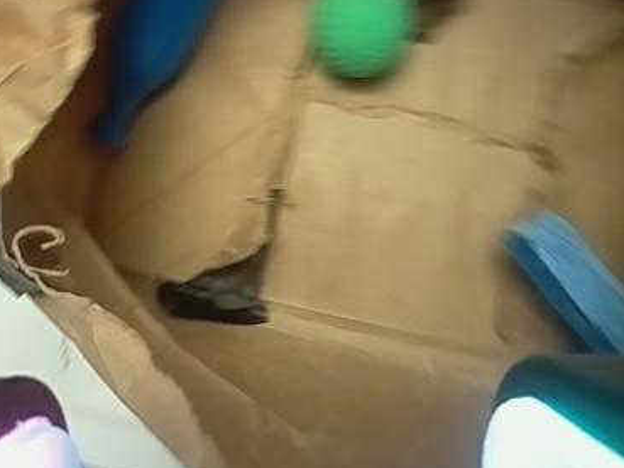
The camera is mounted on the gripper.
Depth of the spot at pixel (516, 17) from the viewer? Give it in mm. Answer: approx. 236 mm
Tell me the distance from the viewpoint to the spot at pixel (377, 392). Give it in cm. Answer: approx. 22.8 cm
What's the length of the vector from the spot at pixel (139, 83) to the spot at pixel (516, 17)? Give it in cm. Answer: approx. 16.1 cm
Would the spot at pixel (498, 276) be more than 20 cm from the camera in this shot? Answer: yes
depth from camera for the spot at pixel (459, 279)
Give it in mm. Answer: approx. 240 mm
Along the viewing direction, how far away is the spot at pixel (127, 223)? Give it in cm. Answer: approx. 24.6 cm
